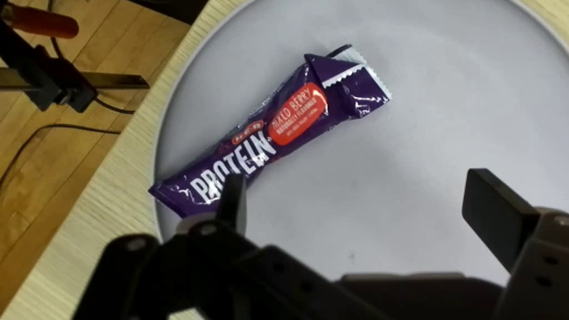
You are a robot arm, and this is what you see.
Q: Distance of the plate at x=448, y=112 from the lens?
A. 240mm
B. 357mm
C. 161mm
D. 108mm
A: A
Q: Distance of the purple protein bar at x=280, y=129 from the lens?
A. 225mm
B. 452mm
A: A
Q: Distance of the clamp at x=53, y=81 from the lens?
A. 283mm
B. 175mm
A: A
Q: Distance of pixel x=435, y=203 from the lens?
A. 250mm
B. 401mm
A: A
